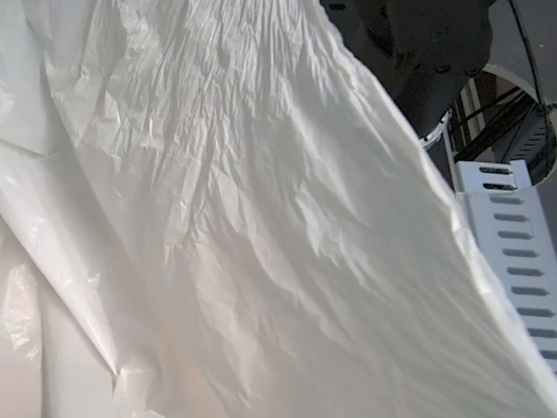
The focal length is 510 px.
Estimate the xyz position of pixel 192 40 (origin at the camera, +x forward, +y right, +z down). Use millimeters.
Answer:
(163, -27, -47)

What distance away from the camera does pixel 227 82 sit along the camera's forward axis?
0.541 feet

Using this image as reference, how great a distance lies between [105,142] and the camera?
19.6 cm

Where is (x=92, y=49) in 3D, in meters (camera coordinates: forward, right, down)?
(0.174, -0.063, -0.051)

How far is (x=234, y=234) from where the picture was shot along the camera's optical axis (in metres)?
0.174

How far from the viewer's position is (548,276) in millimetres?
340

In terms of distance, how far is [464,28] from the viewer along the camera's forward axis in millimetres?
281

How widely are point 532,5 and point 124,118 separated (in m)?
0.360

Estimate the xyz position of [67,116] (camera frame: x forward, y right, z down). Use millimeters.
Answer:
(196, -83, -35)

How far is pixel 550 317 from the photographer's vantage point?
0.326m

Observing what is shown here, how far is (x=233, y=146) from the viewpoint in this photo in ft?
0.557

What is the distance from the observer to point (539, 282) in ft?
1.103

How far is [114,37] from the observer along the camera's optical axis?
168mm
